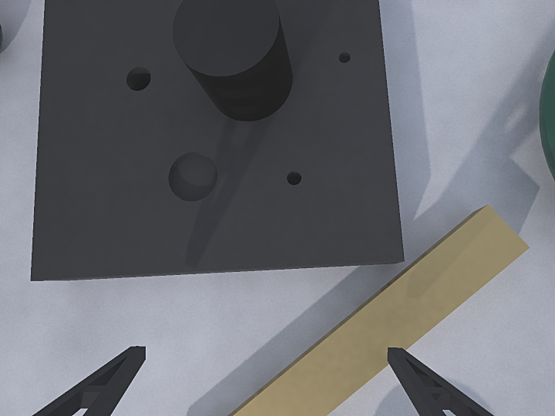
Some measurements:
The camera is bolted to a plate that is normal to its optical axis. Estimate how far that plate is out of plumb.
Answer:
approximately 77 deg
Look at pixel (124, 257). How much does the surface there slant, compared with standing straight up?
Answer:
approximately 90 deg
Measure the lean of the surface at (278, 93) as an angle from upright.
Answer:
approximately 0 deg
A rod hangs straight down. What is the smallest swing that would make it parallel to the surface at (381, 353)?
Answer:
approximately 90 deg
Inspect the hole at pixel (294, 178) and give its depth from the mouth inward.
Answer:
approximately 1 centimeter
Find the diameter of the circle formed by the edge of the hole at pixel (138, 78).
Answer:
approximately 1 centimeter
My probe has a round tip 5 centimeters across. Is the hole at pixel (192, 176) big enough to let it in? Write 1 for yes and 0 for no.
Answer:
0
